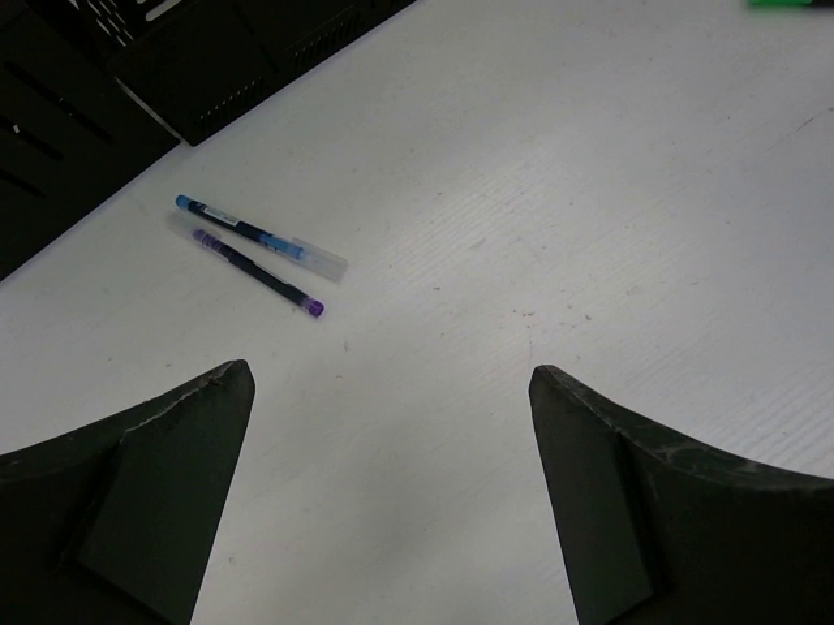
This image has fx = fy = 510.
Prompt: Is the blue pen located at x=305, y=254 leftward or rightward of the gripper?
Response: Left!

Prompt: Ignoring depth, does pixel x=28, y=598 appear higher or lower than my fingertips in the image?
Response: Lower

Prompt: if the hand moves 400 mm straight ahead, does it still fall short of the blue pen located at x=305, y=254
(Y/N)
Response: N

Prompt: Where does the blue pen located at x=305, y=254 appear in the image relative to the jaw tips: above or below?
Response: Above

